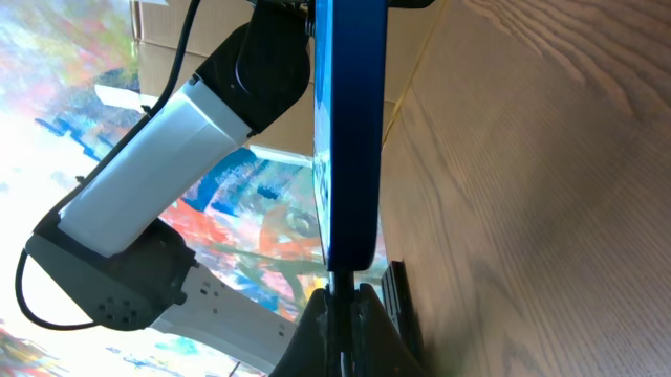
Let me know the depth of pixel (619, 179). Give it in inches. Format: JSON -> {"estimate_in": 10}
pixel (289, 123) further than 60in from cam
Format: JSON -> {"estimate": false}
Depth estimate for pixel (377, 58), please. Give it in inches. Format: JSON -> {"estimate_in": 2}
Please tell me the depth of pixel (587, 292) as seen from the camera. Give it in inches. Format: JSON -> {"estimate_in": 10}
